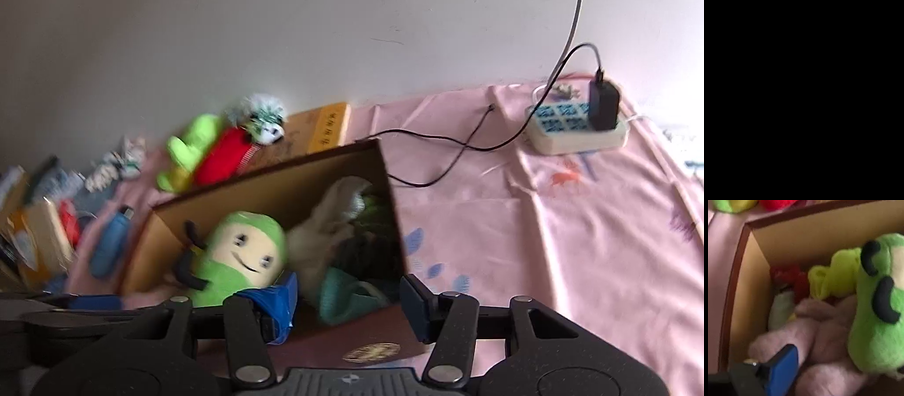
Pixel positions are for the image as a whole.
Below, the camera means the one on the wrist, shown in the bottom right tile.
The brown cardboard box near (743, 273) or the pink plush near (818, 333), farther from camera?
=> the brown cardboard box
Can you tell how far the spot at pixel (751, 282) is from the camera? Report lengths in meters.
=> 0.315 m
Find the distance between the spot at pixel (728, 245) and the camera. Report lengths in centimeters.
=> 49.3 cm
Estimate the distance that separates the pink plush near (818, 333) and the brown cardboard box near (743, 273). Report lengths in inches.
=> 4.4 in
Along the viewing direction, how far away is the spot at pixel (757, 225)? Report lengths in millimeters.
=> 319 mm
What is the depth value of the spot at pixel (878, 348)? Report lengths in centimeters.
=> 19.7 cm
